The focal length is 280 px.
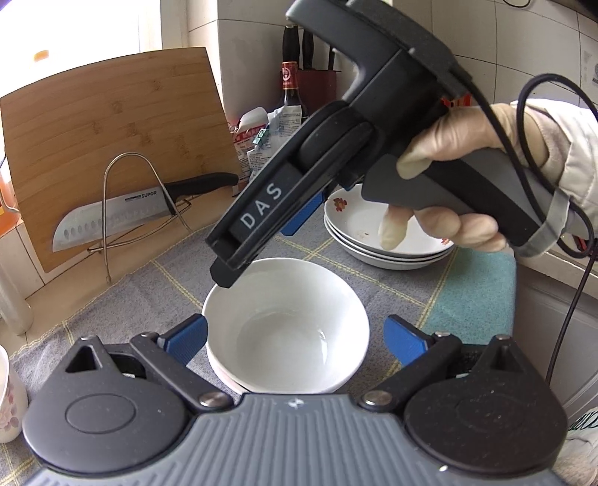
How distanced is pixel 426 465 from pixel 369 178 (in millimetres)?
117

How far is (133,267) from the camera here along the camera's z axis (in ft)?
1.10

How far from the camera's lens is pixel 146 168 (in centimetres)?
33.0

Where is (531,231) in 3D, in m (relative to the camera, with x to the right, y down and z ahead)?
(0.118, -0.010, 0.103)

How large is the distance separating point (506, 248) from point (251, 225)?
16.62 inches

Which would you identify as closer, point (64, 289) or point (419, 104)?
point (419, 104)

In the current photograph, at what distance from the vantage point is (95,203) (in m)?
0.28

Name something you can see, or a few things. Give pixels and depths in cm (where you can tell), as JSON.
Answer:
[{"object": "grey checked cloth", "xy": [168, 284], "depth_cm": 30.8}, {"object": "floral cup", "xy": [8, 404]}]

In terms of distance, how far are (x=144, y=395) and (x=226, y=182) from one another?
0.39 m

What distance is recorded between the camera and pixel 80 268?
0.34 m

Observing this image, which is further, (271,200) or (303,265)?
(303,265)

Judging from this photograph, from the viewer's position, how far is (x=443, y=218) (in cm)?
12.6

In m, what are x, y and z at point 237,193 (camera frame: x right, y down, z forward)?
(-0.111, -0.108, 0.506)

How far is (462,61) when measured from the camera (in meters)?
0.64

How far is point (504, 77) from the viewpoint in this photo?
576 millimetres

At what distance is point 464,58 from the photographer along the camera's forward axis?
0.63 metres

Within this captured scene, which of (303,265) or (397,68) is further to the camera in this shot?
(303,265)

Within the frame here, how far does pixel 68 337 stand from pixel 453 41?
119.0cm
